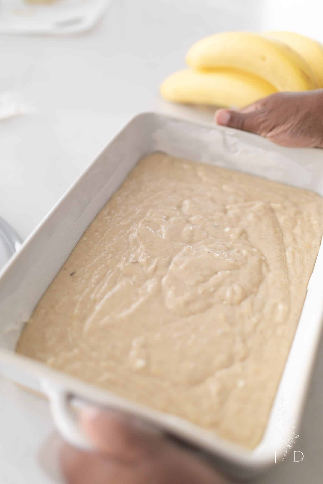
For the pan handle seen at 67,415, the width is 3 centimeters.
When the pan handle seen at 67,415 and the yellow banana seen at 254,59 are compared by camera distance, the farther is the yellow banana.
